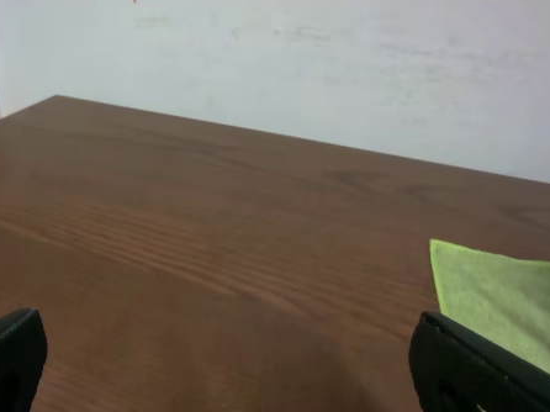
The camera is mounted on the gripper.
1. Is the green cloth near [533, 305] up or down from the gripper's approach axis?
down
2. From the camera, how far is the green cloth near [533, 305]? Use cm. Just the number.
34.0
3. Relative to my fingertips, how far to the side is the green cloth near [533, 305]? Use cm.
26.4 right
